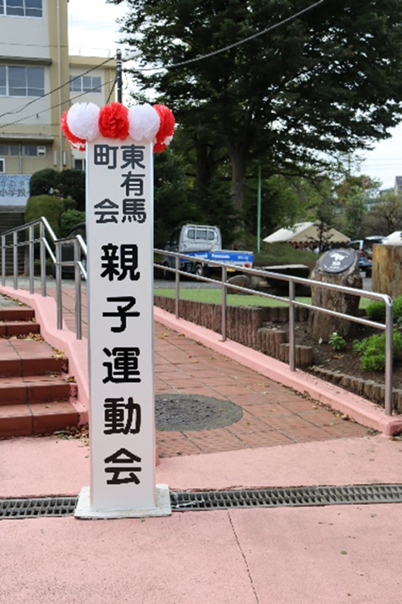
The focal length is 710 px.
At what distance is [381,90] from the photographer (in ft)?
93.9

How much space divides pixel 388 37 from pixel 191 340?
22.2 m

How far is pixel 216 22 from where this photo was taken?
26859 millimetres

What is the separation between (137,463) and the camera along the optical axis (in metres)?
4.13

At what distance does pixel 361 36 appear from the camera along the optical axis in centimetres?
2762

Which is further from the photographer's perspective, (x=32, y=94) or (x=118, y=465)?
(x=32, y=94)

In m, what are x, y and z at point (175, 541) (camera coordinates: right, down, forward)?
(-0.13, 1.25, 3.73)

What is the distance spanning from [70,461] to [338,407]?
2.46 meters

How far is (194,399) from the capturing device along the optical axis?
644 cm

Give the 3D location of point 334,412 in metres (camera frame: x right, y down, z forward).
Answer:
(1.16, 0.95, 6.18)

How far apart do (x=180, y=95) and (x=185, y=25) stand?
3127 millimetres

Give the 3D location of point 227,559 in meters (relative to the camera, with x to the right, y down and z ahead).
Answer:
(0.13, 1.27, 3.52)

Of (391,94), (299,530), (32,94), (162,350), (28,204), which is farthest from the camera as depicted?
(32,94)

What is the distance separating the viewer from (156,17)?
1117 inches

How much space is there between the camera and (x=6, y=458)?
496 cm

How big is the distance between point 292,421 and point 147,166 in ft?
9.03

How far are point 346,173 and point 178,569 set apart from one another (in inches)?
1415

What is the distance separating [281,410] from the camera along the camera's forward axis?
618cm

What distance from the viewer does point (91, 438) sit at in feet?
13.4

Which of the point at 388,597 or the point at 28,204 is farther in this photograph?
the point at 28,204

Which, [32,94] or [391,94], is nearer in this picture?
[391,94]

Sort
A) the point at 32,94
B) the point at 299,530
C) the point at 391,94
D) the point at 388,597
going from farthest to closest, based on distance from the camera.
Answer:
the point at 32,94 > the point at 391,94 > the point at 299,530 > the point at 388,597

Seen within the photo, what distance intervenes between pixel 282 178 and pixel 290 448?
3838 centimetres
